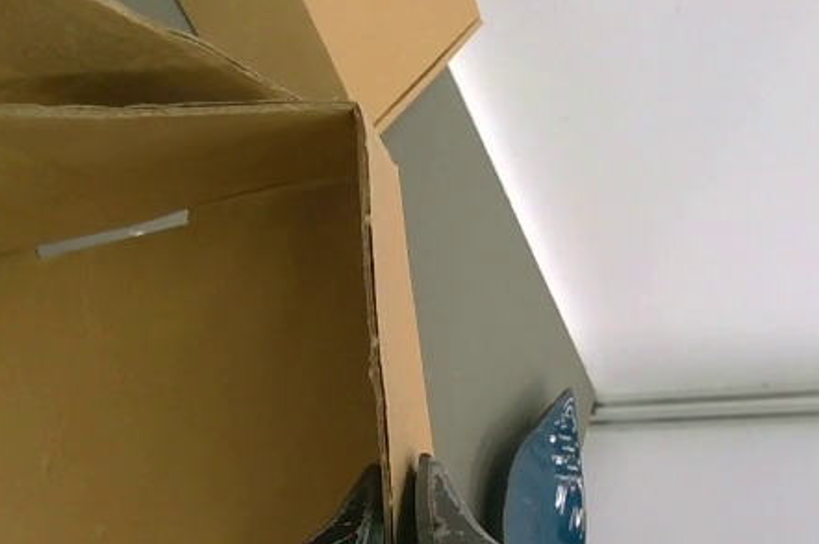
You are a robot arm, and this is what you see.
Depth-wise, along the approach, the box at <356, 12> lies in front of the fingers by 11.4 inches.
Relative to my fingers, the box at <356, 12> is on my left.
